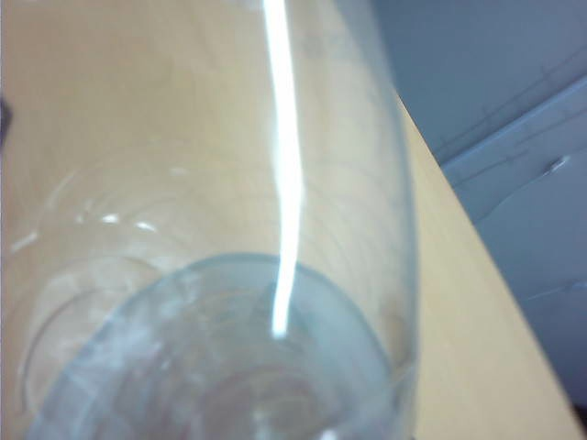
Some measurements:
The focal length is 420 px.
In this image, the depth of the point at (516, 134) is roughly 154 cm.
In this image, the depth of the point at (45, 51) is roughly 26 cm.
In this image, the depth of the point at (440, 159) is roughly 175 cm.
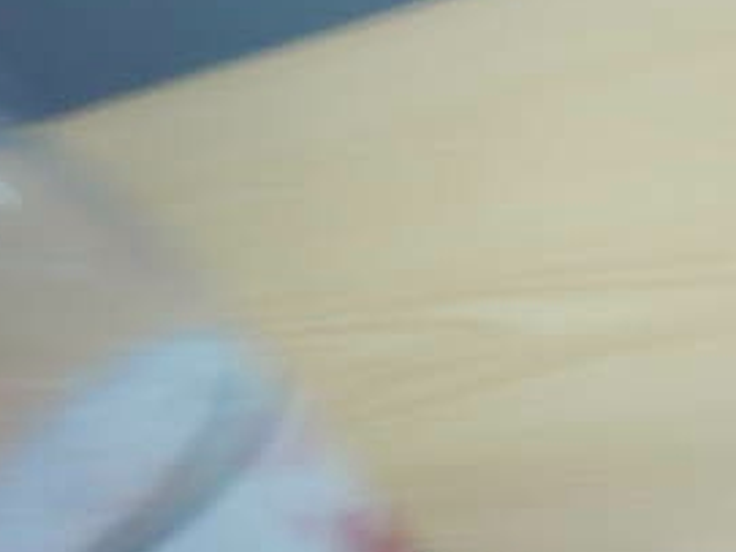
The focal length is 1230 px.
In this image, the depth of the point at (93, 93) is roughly 256 cm.
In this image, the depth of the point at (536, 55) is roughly 66 cm.
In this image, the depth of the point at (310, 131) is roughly 74 cm.
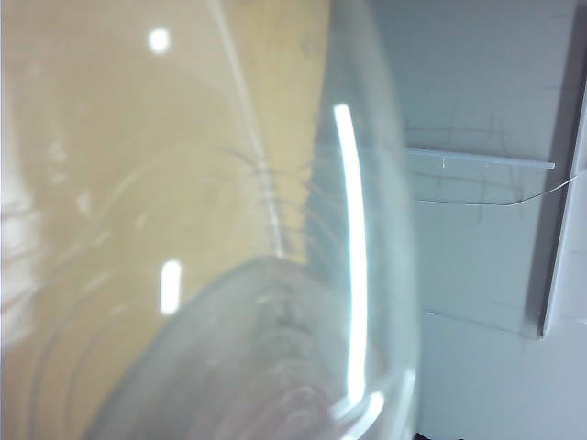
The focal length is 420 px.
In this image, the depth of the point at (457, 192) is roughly 163 cm.
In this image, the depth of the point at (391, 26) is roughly 164 cm.
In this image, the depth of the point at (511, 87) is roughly 154 cm.
